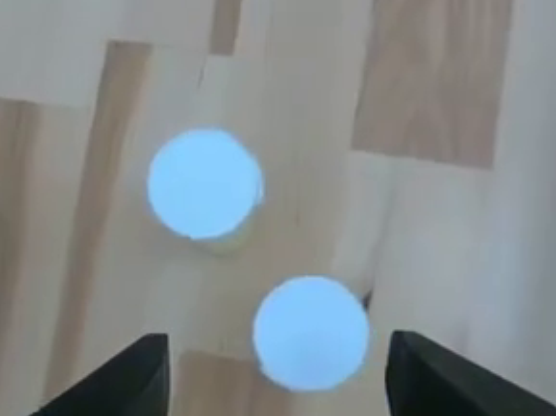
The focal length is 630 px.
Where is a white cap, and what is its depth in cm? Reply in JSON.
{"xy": [312, 320], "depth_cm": 14.2}
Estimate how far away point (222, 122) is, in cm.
21.0
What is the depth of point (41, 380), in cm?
20.7
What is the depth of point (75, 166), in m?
0.21
